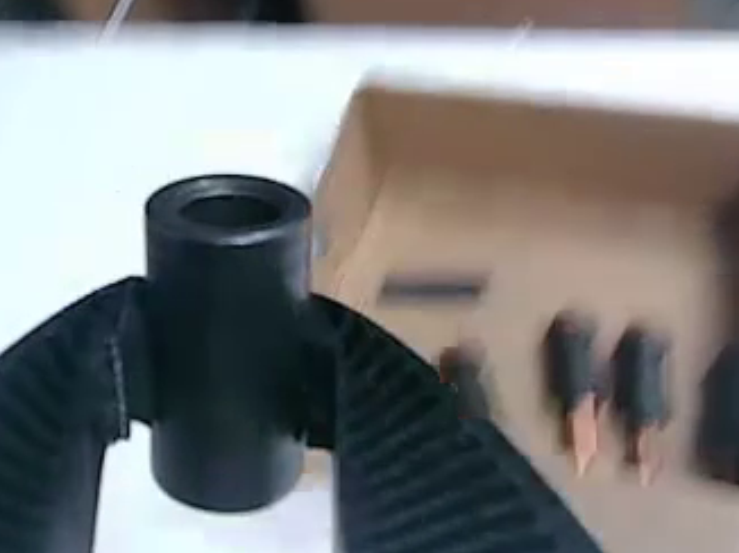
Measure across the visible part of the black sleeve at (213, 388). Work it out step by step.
Actual span ≈ 4.6 cm
Edges: (212, 510), (217, 175)
Span in the image = √((217 - 212)² + (510 - 175)²) = 335 px
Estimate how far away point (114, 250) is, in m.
0.550
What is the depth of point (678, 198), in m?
0.487
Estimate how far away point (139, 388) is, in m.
0.133
